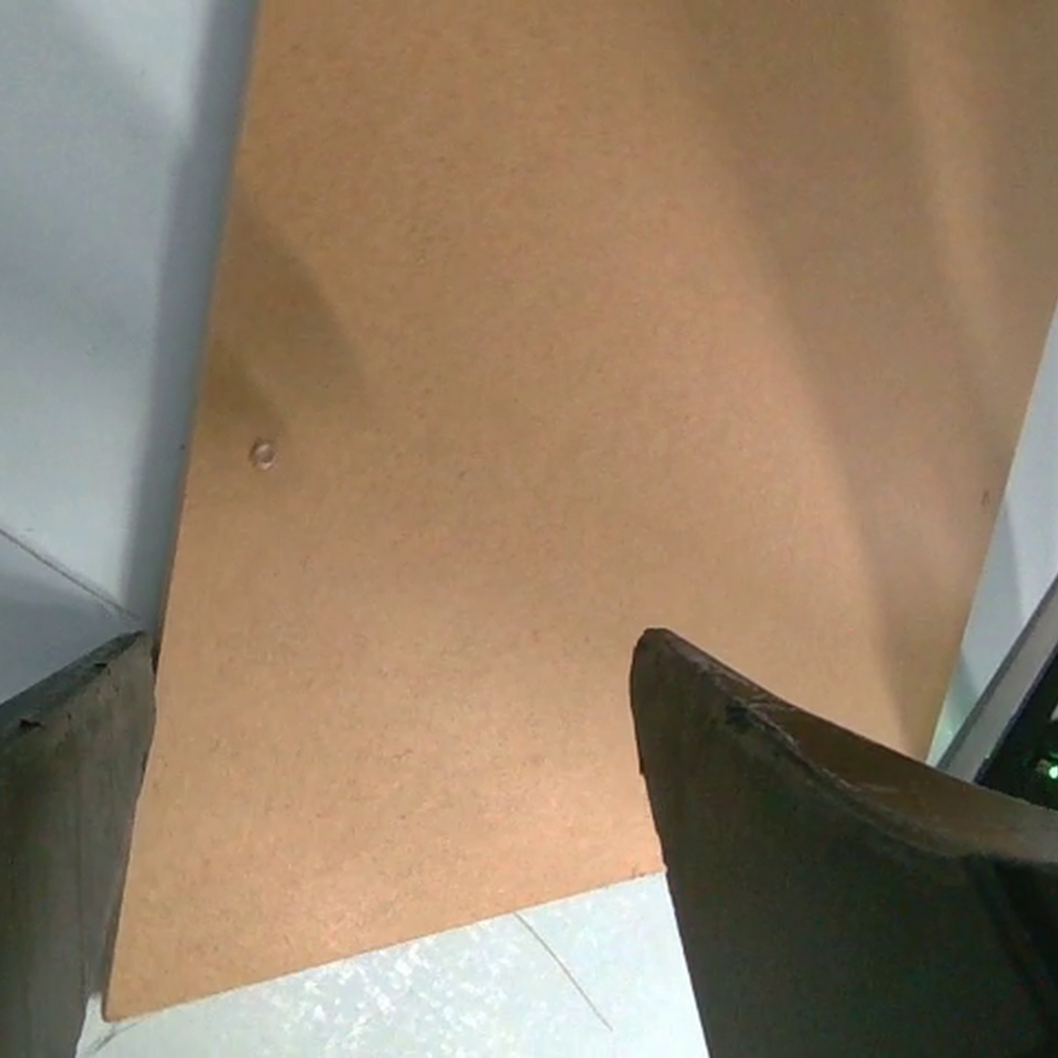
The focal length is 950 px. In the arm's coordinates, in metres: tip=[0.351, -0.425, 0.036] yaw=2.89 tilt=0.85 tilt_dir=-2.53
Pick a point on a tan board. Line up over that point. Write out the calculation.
Tan board: at (651, 241)
Where the gripper would land: (307, 610)
Offset right in the picture ~ 0.086 m
Offset up in the picture ~ 0.063 m
Picture right, in the arm's axes = (cos(yaw), sin(yaw)) = (cos(2.89), sin(2.89)) = (-0.969, 0.249)
Picture up, in the arm's axes = (-sin(yaw), cos(yaw)) = (-0.249, -0.969)
Move = offset right * picture right + offset up * picture up = 0.086 * (-0.969, 0.249) + 0.063 * (-0.249, -0.969) = (-0.099, -0.040) m
Goal = tip + move = (0.351, -0.425) + (-0.099, -0.040) = (0.252, -0.465) m
Distance to move = sqrt((-0.099)**2 + (-0.040)**2) = 0.107 m
Lined up before moving (within 0.02 m)? 0.107 >= 0.02, so no
